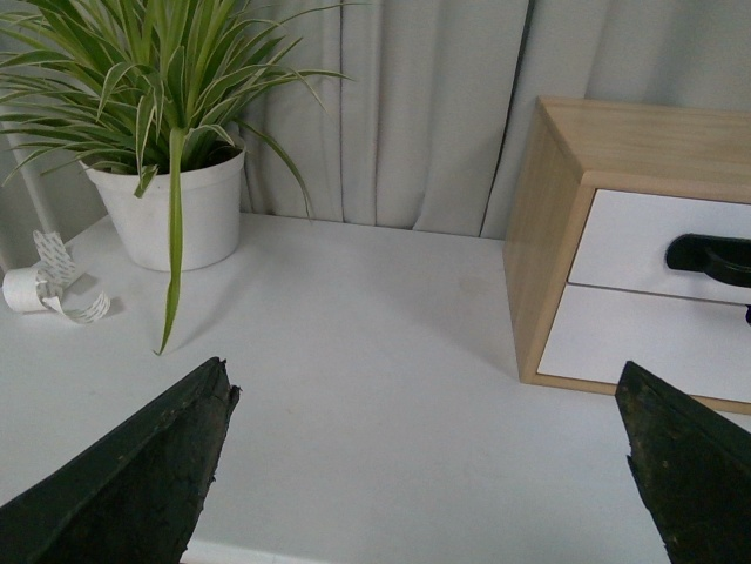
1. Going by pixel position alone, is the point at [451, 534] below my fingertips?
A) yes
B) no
A)
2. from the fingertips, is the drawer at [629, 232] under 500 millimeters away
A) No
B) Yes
B)
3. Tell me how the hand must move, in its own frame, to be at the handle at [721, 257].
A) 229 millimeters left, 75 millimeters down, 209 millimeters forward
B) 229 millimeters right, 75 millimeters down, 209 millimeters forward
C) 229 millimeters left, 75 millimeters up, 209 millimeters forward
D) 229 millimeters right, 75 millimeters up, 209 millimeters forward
B)
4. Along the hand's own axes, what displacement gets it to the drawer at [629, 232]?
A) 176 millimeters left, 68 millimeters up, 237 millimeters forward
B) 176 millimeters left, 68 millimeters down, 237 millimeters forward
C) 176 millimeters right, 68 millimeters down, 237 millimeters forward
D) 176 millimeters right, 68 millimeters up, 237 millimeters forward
C)
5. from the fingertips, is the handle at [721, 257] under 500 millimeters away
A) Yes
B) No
A)
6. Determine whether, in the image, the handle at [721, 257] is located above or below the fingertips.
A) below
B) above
B)
